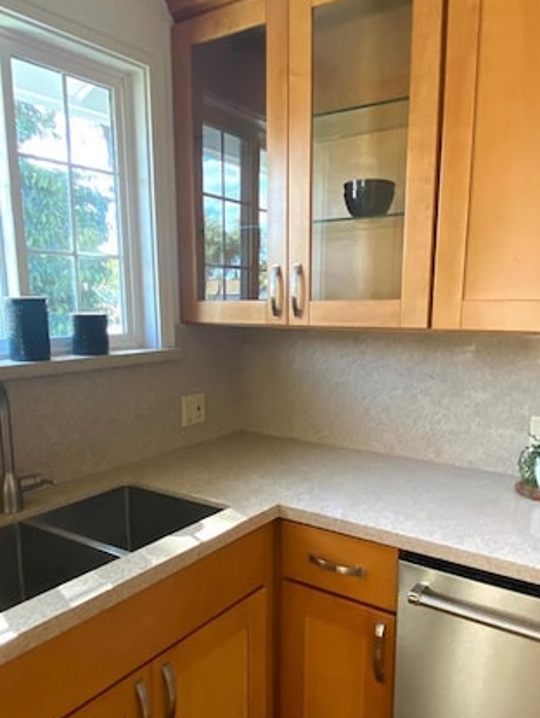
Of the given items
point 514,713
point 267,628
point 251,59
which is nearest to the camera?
point 514,713

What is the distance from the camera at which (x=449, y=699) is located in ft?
4.07

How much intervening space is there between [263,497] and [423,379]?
2.24 ft

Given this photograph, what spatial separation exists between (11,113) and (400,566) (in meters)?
1.50

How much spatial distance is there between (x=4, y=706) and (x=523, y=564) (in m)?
0.98

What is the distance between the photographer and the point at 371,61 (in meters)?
1.64

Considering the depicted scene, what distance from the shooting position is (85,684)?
3.40 feet

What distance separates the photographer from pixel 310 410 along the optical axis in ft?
6.98

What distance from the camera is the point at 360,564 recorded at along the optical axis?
1.37 meters

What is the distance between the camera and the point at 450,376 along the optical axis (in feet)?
6.01

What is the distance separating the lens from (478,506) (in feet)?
4.82

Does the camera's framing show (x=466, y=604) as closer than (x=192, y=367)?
Yes

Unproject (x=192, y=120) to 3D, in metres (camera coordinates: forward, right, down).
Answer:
(1.93, -0.24, -0.73)

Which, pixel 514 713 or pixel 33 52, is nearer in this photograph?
pixel 514 713

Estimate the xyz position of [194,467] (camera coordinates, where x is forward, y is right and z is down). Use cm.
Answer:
(180, -23, 35)

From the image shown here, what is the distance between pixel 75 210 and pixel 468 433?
1.35 m

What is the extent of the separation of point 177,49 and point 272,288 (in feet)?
2.70

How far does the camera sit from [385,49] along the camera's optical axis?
1.62m

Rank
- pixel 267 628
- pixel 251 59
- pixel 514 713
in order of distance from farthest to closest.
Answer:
1. pixel 251 59
2. pixel 267 628
3. pixel 514 713

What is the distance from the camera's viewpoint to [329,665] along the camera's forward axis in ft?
4.79

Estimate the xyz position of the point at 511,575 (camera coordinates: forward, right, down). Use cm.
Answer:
(116, 49, 44)

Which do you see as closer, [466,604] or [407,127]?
[466,604]

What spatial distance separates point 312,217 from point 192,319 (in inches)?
20.8
